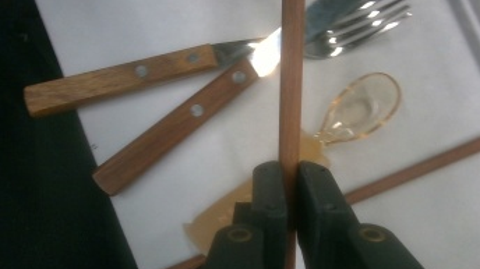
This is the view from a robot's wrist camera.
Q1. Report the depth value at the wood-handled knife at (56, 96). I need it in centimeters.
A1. 15.0 cm.

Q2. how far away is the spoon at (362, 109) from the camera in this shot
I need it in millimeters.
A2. 169 mm.

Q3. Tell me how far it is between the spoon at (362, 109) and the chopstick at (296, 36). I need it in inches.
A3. 3.9 in.

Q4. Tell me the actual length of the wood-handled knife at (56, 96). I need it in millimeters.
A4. 116 mm.

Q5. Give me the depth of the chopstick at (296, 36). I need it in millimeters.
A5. 82 mm.

